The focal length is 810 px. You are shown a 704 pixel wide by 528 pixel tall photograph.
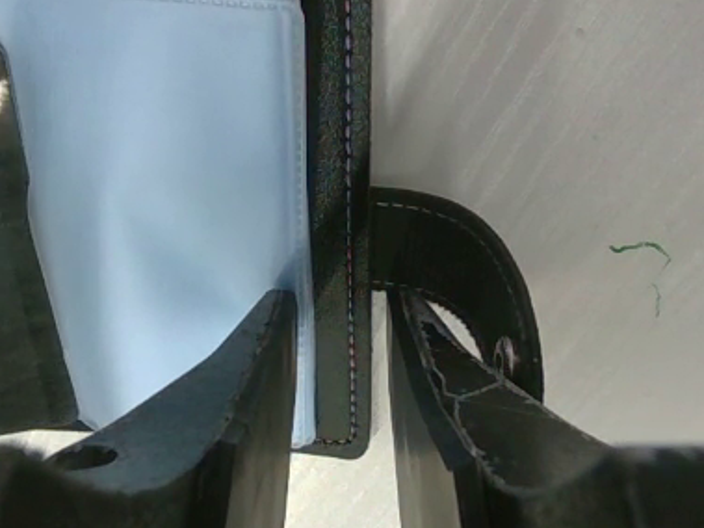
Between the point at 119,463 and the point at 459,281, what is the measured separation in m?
0.087

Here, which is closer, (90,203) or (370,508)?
(90,203)

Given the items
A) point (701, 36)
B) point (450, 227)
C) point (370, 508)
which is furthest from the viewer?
point (370, 508)

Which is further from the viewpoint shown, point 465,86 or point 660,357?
point 660,357

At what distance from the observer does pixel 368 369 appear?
161 mm

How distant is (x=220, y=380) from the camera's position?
3.88 inches

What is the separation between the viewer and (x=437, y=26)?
0.126 metres

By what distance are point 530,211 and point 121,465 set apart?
3.60 inches

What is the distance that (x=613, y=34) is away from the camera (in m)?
0.124

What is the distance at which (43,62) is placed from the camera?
5.19 inches

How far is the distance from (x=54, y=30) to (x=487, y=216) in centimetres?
8.0

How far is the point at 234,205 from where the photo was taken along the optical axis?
0.141 metres

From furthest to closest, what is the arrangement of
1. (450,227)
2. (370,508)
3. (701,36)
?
(370,508), (450,227), (701,36)

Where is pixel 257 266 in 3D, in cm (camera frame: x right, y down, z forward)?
(-1.7, 0.0, 14.7)

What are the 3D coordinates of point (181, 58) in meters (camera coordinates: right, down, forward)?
(-0.028, -0.033, 0.129)

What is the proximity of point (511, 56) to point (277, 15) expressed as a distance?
0.124ft

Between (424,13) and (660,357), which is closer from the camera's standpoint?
(424,13)

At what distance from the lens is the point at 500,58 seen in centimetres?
12.8

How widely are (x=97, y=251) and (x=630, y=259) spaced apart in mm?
98

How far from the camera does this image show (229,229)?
14.4 cm

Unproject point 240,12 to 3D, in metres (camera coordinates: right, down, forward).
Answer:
(-0.017, -0.040, 0.124)

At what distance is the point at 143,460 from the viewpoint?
7.3 centimetres
